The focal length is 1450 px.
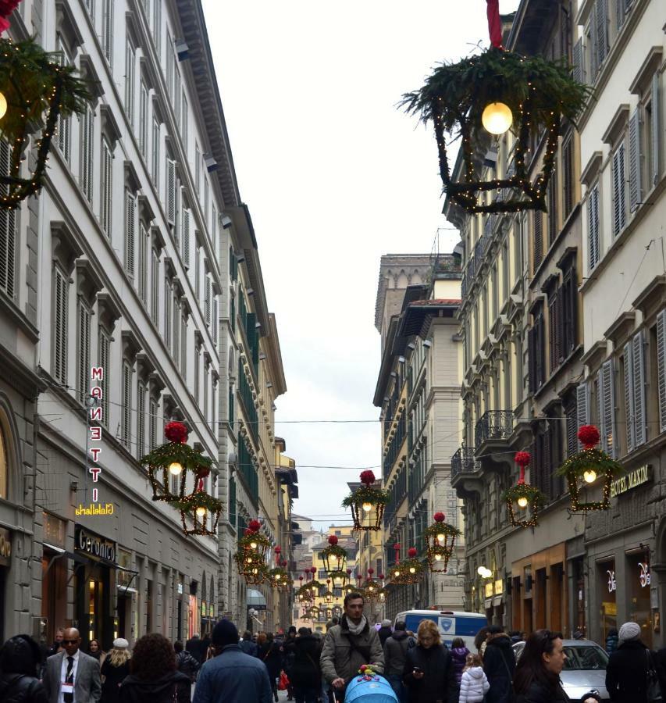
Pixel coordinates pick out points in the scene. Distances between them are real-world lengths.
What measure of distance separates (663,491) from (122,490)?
38.3 feet

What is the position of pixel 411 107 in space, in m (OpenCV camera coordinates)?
(0.59, -1.85, 11.02)

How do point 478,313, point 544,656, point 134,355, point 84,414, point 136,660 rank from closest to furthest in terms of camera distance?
point 544,656
point 136,660
point 84,414
point 134,355
point 478,313

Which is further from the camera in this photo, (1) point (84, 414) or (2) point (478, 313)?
(2) point (478, 313)

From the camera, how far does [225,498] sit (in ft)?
193

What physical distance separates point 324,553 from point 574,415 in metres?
23.2

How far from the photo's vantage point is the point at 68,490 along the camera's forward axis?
2503 cm

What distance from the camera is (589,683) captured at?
68.1 ft

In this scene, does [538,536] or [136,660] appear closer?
[136,660]

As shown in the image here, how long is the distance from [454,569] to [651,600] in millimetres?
39485

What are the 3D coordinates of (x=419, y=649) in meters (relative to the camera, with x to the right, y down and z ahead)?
(1.02, 3.49, 17.05)

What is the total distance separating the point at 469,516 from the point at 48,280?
37951 millimetres

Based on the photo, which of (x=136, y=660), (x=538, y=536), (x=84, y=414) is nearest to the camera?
(x=136, y=660)

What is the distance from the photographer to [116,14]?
31.4 metres

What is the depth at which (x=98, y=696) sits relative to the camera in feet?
52.6

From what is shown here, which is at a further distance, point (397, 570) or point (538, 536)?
point (397, 570)

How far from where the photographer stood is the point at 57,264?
24.0 metres

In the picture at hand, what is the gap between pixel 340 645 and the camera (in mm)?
14375

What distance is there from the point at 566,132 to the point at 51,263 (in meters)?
18.7

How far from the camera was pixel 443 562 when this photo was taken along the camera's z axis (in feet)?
219

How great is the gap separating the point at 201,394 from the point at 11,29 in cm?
3114

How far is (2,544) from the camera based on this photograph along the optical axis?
19.8 metres

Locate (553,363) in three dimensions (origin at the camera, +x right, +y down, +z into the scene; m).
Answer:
(5.95, 0.33, 39.28)
